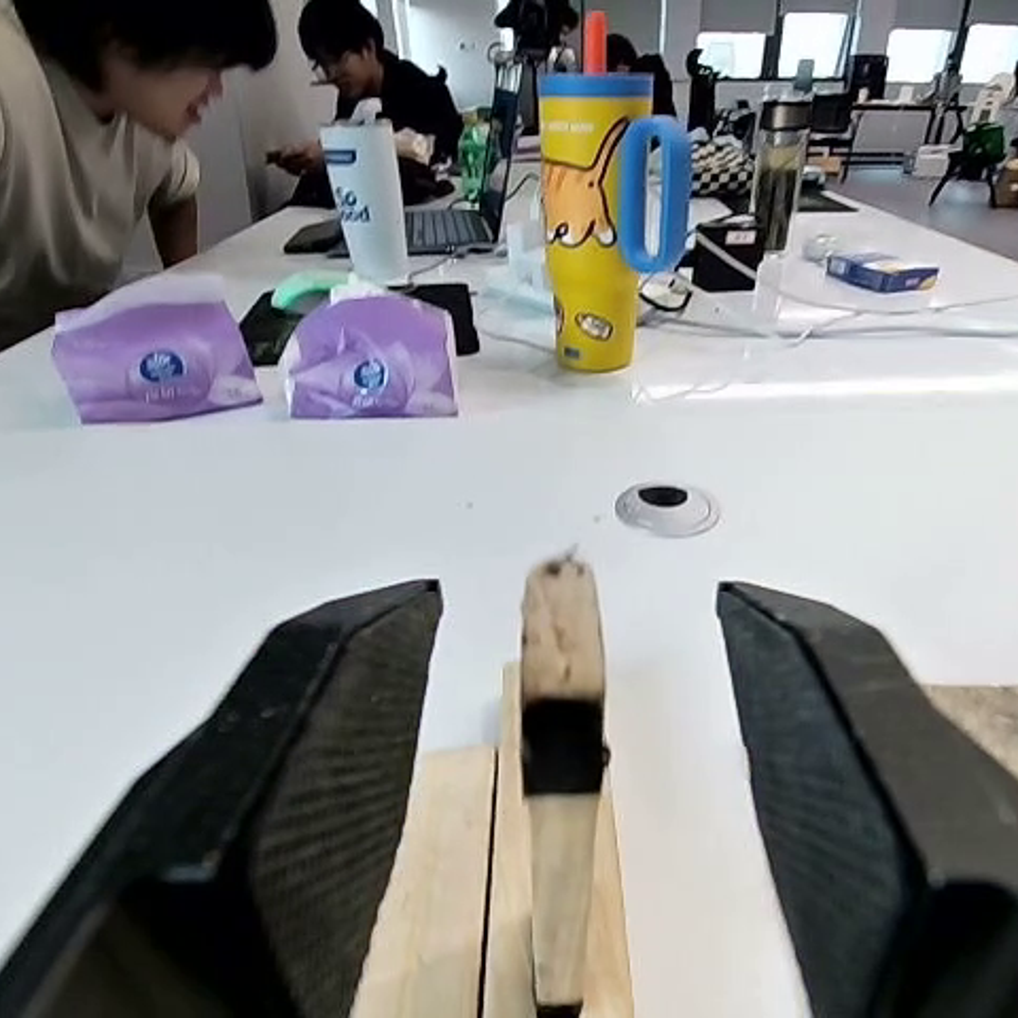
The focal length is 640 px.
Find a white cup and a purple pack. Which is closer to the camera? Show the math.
White cup: at (357, 149), depth ≈ 77.7 cm
Purple pack: at (155, 350), depth ≈ 45.6 cm
Compare the depths: 45.6 < 77.7
Closer: purple pack
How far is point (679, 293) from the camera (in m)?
0.750
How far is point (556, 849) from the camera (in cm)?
8.8
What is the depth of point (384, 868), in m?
0.080
